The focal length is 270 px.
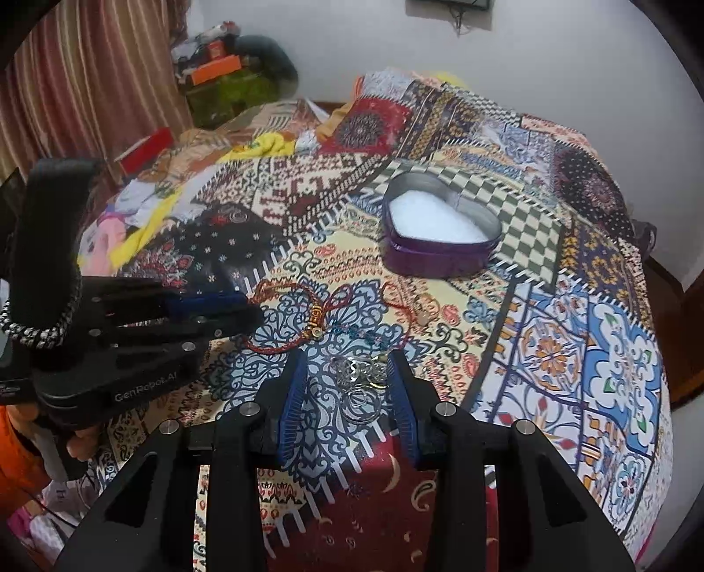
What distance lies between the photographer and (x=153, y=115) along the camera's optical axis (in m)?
1.11

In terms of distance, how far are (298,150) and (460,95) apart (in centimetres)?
46.8

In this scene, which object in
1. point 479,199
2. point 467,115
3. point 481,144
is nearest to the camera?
point 479,199

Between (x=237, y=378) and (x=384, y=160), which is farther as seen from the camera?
(x=384, y=160)

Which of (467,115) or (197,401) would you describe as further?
(467,115)

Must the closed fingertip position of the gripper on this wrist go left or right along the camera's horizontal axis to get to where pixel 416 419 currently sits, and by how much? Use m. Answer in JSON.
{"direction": "right", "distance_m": 0.021}

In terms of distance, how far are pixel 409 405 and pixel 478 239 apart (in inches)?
5.85

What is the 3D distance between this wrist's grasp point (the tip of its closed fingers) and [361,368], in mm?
20

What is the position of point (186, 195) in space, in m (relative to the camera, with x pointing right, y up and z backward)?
(-0.234, 0.143, -0.339)

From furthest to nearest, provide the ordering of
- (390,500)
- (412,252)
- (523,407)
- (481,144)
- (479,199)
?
(481,144), (479,199), (412,252), (523,407), (390,500)

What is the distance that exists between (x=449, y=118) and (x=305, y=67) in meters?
1.30

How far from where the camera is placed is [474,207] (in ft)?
0.66

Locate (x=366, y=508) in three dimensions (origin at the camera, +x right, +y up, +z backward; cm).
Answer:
(1.0, -9.5, -9.1)

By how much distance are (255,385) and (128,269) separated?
192 millimetres

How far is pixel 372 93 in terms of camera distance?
51.1 cm

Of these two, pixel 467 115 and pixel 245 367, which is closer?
pixel 245 367

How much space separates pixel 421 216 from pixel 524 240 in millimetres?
112

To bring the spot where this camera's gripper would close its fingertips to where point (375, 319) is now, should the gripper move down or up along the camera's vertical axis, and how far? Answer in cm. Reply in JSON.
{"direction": "up", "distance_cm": 1.9}

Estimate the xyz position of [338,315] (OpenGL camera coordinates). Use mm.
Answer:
(-3, -15, -168)

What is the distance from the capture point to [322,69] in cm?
118.9

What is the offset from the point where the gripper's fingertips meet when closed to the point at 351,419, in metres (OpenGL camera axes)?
(0.003, -0.029, 0.003)

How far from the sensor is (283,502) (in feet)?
0.30

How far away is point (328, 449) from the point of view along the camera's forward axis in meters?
0.12

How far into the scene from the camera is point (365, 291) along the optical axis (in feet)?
0.59

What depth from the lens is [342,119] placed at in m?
0.56

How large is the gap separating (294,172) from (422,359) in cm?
24.5

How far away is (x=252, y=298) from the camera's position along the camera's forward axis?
0.19 metres
